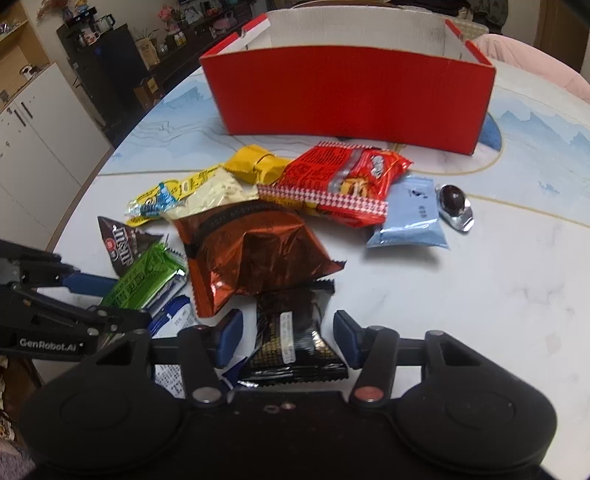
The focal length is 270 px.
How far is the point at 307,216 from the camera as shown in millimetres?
227

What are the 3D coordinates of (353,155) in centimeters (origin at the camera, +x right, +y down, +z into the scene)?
(5.1, -7.8, 21.1)

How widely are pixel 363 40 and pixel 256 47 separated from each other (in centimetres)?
16.4

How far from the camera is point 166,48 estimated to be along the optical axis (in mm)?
2097

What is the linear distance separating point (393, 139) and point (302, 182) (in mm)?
129

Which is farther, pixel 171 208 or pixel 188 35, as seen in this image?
pixel 188 35

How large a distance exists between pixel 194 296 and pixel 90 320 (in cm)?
7.0

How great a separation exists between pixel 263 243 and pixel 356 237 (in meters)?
0.09

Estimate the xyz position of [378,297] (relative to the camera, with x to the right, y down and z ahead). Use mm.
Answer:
(62, 32, 183)

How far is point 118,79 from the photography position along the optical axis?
5.115 feet

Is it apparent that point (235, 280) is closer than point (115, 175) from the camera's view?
Yes

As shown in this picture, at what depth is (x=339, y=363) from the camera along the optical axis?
131mm

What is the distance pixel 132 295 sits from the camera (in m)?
0.19

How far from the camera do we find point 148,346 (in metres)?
0.08

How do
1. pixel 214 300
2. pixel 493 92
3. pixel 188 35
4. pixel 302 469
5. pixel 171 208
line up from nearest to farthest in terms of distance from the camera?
pixel 302 469 < pixel 214 300 < pixel 171 208 < pixel 493 92 < pixel 188 35

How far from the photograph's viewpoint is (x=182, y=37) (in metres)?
2.17

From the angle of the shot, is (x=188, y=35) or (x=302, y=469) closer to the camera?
(x=302, y=469)

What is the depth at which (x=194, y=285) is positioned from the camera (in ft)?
0.49

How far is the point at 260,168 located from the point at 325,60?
0.375ft

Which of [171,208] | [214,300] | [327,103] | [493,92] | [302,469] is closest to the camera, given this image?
[302,469]

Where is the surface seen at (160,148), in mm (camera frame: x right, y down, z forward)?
(-178, -141, 329)

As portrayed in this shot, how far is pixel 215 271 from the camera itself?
14.8 centimetres

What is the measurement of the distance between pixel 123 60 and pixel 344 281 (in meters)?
2.50
